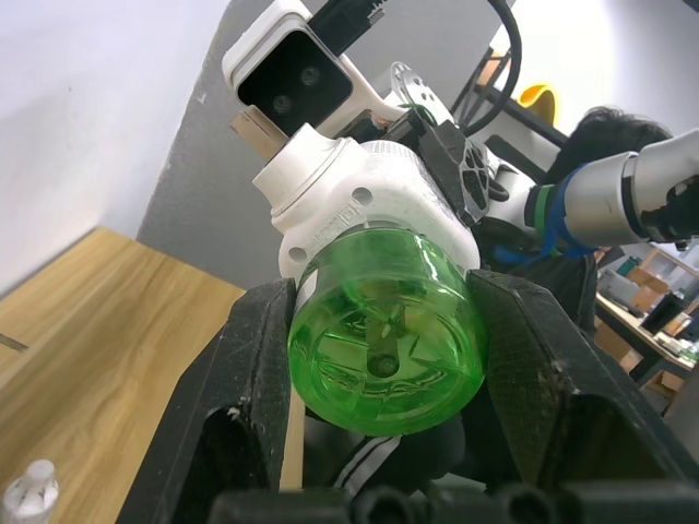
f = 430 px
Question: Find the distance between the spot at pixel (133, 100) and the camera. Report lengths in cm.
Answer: 44.8 cm

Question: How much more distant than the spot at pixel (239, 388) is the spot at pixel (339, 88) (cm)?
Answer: 12.6 cm

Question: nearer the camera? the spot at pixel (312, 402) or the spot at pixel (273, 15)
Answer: the spot at pixel (312, 402)

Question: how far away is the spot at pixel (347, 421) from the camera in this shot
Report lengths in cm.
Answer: 10.3 cm

